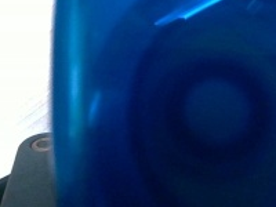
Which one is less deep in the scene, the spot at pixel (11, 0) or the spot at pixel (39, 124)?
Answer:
the spot at pixel (39, 124)
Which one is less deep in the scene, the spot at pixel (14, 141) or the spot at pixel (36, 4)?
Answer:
the spot at pixel (14, 141)
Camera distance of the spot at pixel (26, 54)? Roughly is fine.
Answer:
approx. 21 cm
